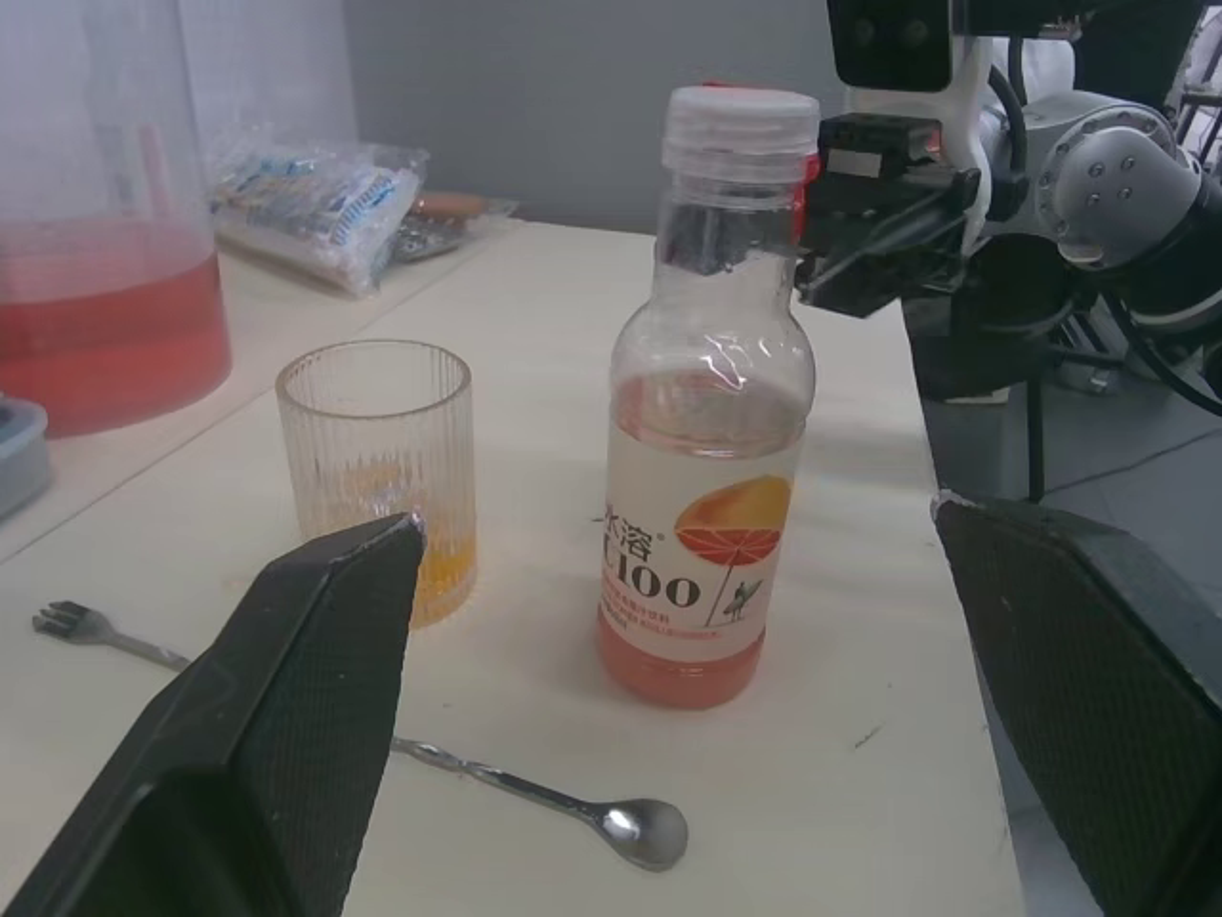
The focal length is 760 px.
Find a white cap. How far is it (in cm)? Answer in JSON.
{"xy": [728, 132], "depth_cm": 18.8}
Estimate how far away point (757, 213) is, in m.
0.197
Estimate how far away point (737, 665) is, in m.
0.256
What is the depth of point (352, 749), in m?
0.073
